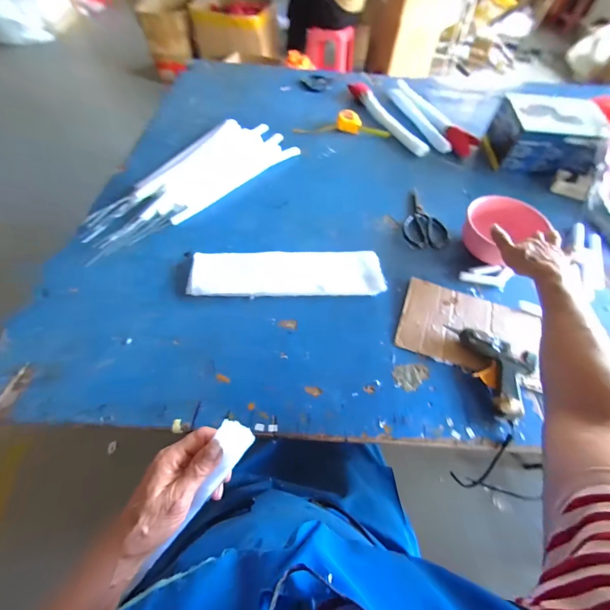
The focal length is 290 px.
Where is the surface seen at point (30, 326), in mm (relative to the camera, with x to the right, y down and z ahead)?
(-452, 35, 472)

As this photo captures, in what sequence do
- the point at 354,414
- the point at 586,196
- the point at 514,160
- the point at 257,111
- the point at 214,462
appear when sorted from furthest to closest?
the point at 257,111 > the point at 514,160 > the point at 586,196 > the point at 354,414 > the point at 214,462

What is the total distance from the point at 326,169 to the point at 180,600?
0.77 meters

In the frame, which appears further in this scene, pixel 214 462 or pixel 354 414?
pixel 354 414

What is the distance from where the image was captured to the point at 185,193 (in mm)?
630

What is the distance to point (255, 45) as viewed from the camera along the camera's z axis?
2046 mm

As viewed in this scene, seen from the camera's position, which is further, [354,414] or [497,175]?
[497,175]

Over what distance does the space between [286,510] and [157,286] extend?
1.369 feet

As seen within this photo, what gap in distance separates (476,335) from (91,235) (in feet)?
2.40

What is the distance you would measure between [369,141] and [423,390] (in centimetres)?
68.2

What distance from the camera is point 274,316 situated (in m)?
0.50

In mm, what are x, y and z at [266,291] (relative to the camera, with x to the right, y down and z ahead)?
(-69, -24, 521)

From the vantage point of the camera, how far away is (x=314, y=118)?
852mm

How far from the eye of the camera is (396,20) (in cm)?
194.4

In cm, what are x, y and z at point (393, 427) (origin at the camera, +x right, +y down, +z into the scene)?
(12.6, 17.4, 40.8)

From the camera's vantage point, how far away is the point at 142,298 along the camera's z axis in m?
0.52

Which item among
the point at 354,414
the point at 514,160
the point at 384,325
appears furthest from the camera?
the point at 514,160

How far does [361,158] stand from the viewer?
75.3 centimetres

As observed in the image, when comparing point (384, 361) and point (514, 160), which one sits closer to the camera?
point (384, 361)

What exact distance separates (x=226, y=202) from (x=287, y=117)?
0.41m

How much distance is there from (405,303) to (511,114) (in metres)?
0.59

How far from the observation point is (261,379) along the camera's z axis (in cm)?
44.6

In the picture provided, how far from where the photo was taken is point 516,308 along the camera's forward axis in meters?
0.52
